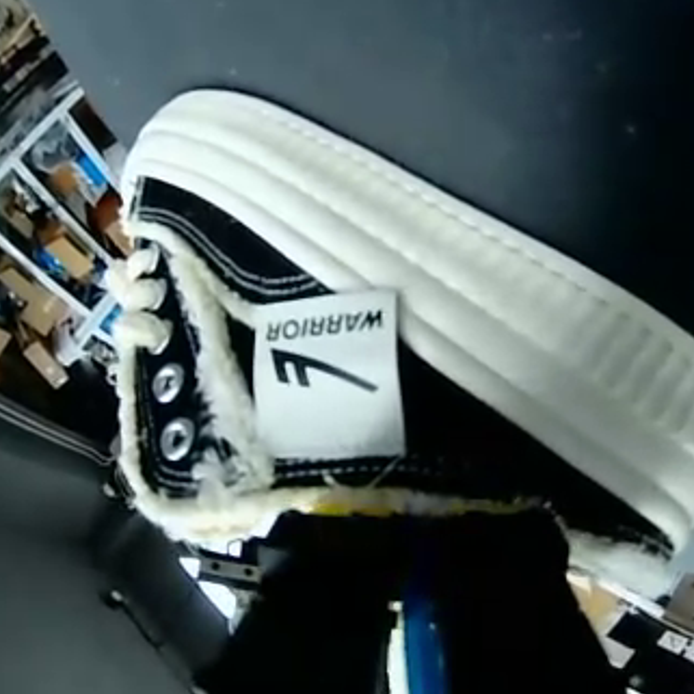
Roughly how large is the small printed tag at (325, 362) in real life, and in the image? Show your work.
Physical span ≈ 3.5 cm
Edges: (322, 297), (331, 459)
Apparent span = sqrt((331 - 322)^2 + (459 - 297)^2) = 162 px
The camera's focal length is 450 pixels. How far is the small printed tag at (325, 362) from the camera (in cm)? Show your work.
Depth = focal length * physical span / apparent span = 450 * 3.5 / 162 = 9.7 cm
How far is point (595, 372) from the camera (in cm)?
8.2
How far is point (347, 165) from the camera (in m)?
0.114
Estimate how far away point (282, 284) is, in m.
0.108
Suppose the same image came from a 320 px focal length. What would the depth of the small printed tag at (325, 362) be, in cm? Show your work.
Depth = focal length * physical span / apparent span = 320 * 3.5 / 162 = 6.9 cm
